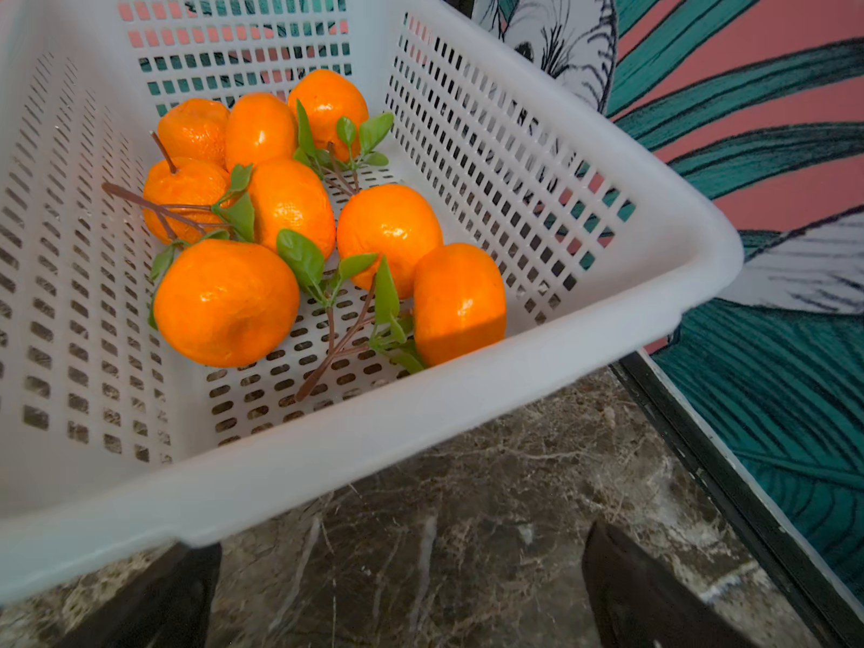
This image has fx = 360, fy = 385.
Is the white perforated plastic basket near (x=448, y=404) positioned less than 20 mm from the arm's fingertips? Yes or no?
no

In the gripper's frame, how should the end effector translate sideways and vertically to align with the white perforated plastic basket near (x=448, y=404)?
right 12 mm / up 29 mm

